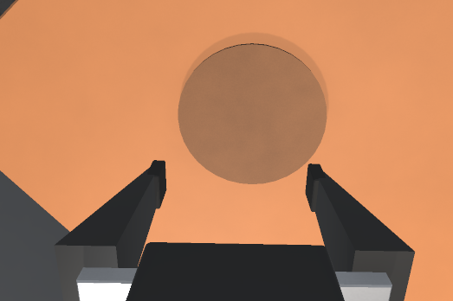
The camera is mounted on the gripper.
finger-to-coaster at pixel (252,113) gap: 6.7 centimeters
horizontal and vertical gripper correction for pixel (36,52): left: 12.8 centimeters / up: 4.8 centimeters
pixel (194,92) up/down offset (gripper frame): up: 2.3 centimeters
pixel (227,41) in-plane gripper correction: left: 0.6 centimeters / up: 5.6 centimeters
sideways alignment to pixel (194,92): left: 2.7 centimeters
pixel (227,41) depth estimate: 22.4 centimeters
